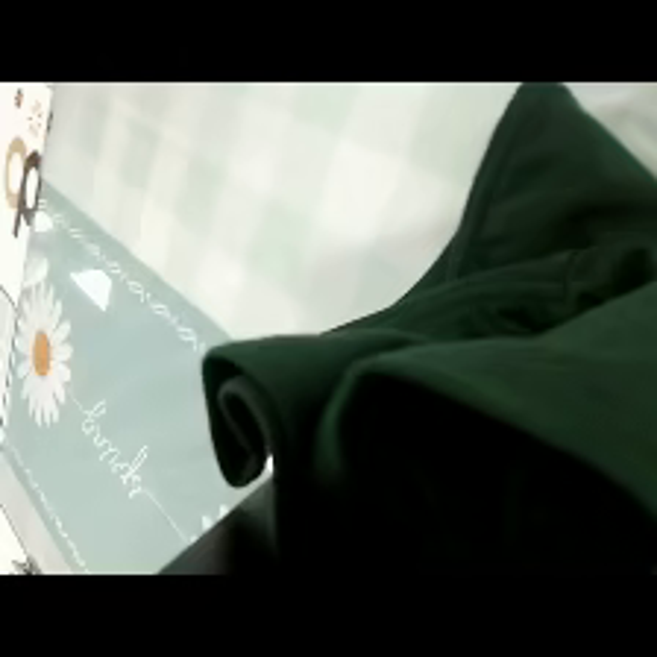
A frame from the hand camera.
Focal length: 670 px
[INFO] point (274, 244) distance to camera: 338 mm
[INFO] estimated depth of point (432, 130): 258 mm
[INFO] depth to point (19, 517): 683 mm
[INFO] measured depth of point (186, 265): 404 mm
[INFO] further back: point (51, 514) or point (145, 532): point (51, 514)
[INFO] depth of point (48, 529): 620 mm
